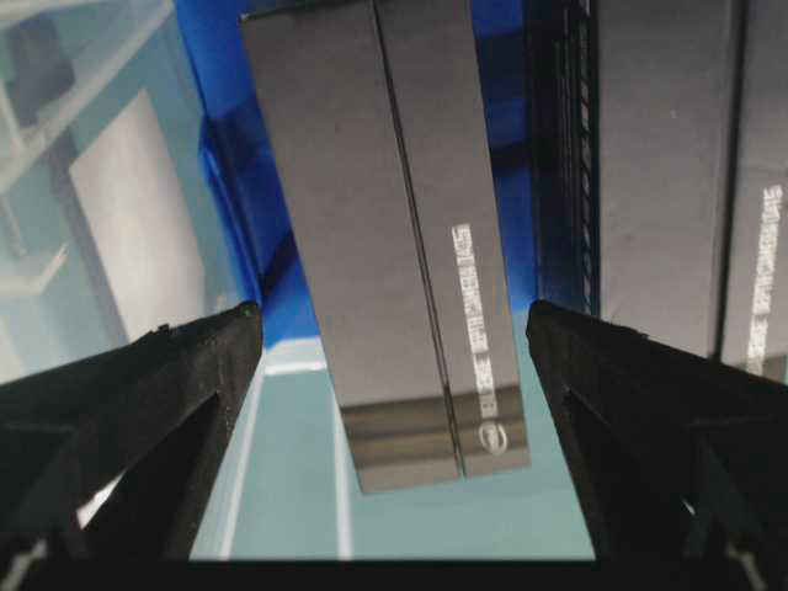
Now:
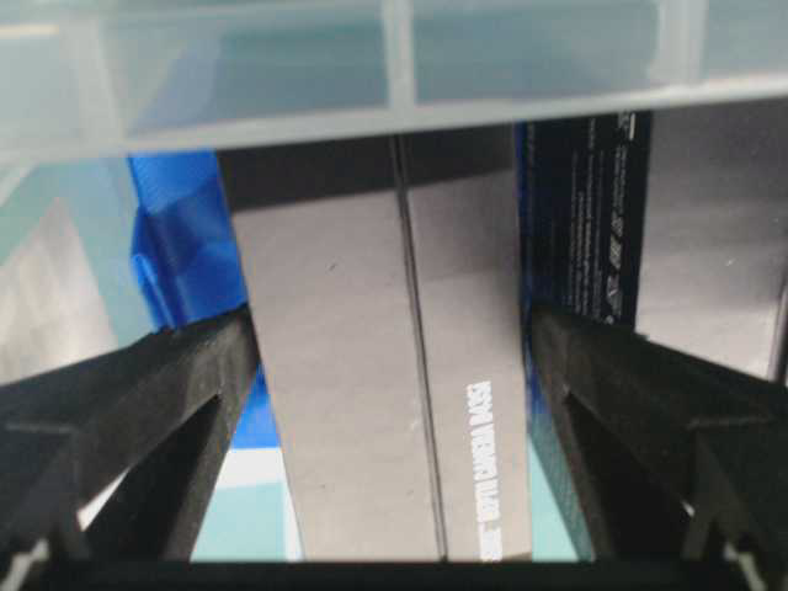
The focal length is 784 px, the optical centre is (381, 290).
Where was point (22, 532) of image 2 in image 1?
on the gripper
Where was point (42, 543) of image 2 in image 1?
on the gripper
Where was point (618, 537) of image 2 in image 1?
on the gripper
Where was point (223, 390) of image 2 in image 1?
on the gripper
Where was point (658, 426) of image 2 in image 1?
on the gripper
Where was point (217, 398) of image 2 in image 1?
on the gripper
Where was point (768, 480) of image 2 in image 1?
on the gripper
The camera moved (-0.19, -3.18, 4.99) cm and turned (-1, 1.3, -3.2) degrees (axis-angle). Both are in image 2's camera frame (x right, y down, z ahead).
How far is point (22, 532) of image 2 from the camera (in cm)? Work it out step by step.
In image 1: it moves with the camera, so can't triangulate
Depth ≈ 8.8 cm
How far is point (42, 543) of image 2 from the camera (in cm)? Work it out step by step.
In image 1: it moves with the camera, so can't triangulate
Depth ≈ 8.7 cm
